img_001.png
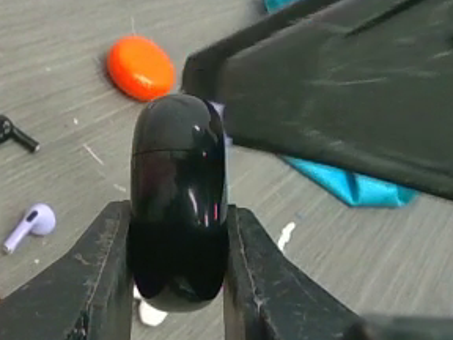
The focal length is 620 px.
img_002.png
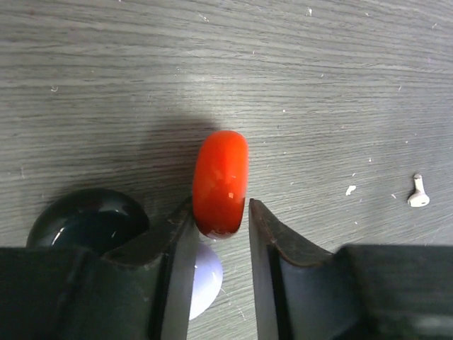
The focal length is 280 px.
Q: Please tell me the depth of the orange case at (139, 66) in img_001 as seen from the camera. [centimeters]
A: About 41.9 cm from the camera.
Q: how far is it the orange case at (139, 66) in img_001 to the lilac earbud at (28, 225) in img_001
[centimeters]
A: Roughly 15.2 cm.
